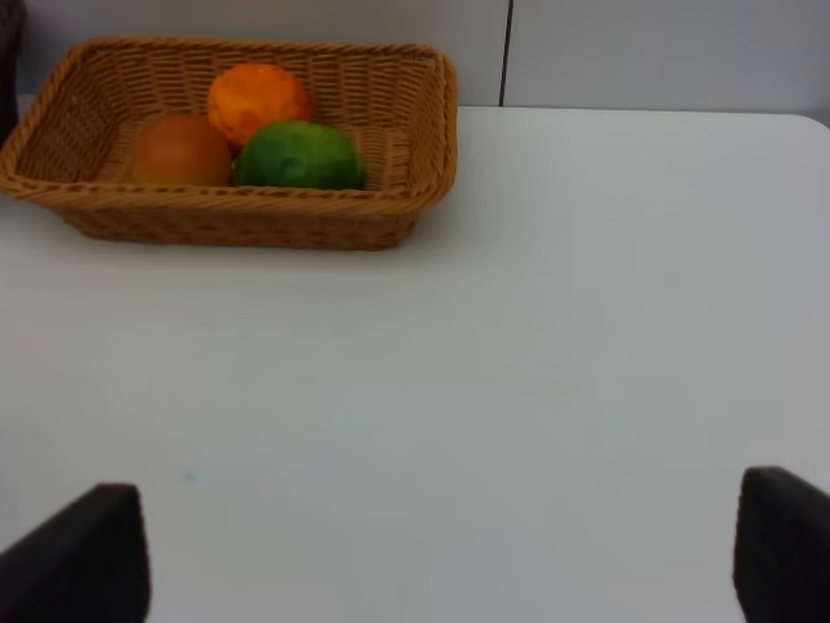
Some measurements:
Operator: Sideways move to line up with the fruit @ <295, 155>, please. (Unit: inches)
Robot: left 2.7
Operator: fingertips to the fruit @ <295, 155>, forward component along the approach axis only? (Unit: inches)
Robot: 16.4
